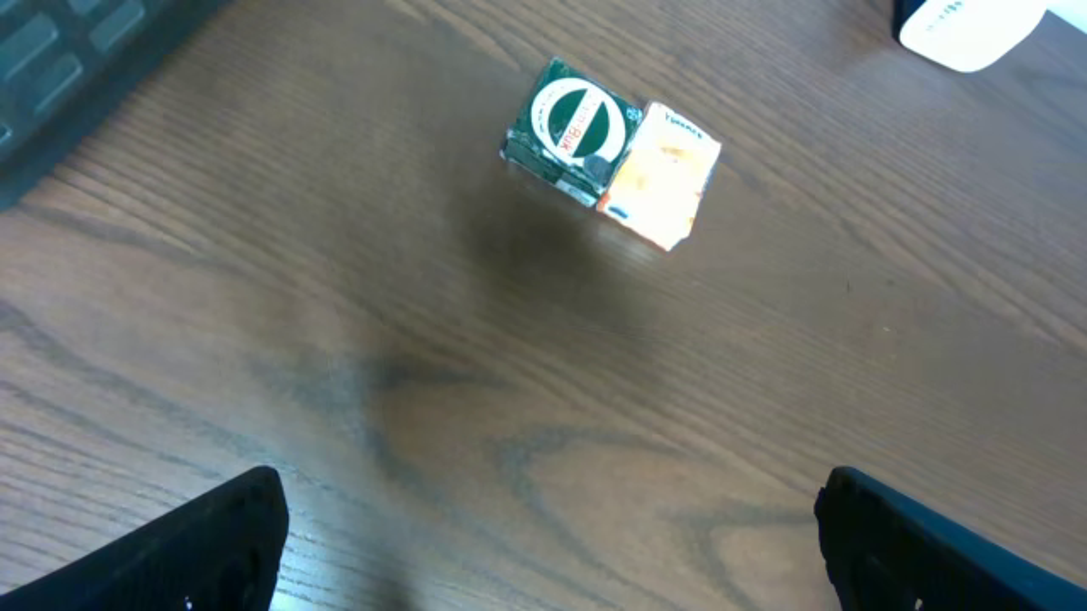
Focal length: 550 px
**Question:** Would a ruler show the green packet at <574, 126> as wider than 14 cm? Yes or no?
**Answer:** no

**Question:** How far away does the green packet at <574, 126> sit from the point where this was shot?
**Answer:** 30.7 cm

